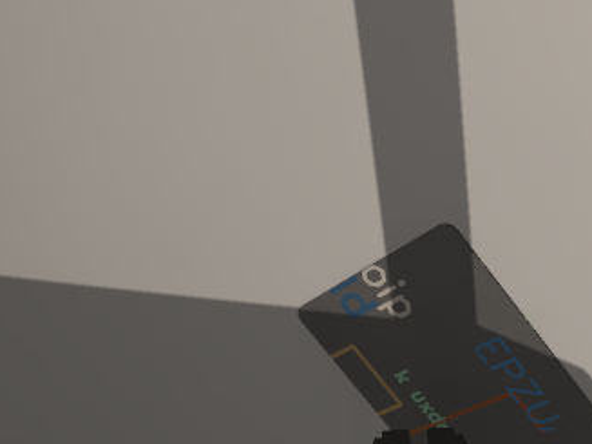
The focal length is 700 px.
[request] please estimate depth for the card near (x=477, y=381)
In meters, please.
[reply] The card near (x=477, y=381) is at a depth of 0.170 metres.
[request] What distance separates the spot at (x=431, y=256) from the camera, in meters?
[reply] Measured from the camera, the spot at (x=431, y=256) is 0.160 metres away.
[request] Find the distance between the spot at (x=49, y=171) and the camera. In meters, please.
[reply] Seen from the camera, the spot at (x=49, y=171) lies at a depth of 0.207 metres.
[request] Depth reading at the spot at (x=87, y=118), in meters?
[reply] The camera sees the spot at (x=87, y=118) at a depth of 0.191 metres.
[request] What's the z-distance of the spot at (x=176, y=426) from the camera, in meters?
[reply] The camera is separated from the spot at (x=176, y=426) by 0.235 metres.
